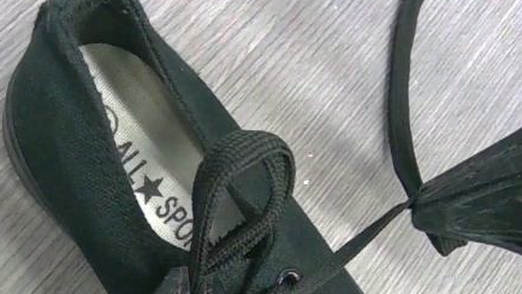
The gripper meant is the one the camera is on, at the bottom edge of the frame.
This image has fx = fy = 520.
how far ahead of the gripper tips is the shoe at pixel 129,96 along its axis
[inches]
2.1 inches
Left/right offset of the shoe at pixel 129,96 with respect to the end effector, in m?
left: 0.019 metres
